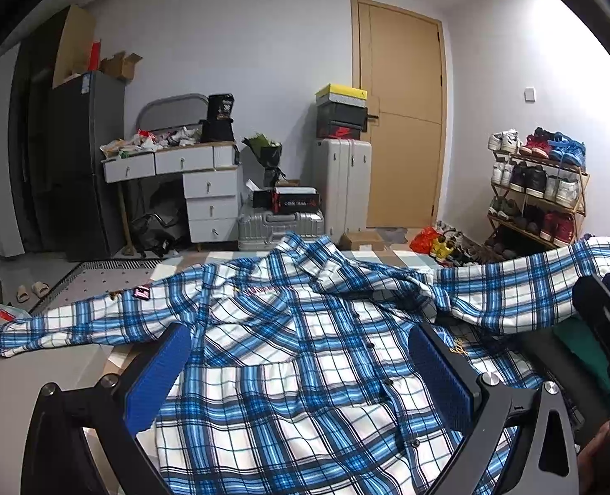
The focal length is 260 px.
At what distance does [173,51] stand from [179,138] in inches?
32.27

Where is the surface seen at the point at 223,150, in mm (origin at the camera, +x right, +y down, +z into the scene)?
(-478, -576, 1423)

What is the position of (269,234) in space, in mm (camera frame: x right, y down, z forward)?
(-186, -65, 1353)

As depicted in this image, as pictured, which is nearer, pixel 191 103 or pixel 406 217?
pixel 191 103

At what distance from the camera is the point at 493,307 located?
0.351 metres

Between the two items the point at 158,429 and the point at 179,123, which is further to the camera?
the point at 179,123

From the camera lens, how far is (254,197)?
4.701ft

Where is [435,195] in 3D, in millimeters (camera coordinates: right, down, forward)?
(1221, -494, 2199)

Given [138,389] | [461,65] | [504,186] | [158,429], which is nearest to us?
[138,389]

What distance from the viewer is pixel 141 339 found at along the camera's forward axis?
304mm

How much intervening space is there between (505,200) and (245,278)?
61.40 inches

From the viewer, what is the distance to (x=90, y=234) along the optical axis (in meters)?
1.366

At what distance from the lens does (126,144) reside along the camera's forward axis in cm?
132.6

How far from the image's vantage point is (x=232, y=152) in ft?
4.812

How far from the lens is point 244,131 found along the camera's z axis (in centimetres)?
173.0

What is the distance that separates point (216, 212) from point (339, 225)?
75.7 centimetres

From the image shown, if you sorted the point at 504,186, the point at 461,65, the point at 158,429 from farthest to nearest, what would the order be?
the point at 461,65 → the point at 504,186 → the point at 158,429

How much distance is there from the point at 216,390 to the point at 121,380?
247mm

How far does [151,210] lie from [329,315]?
1647 millimetres

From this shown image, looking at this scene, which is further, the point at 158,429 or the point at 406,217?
the point at 406,217

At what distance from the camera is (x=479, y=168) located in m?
1.682

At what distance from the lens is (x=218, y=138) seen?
1.426m

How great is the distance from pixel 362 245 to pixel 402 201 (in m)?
0.964
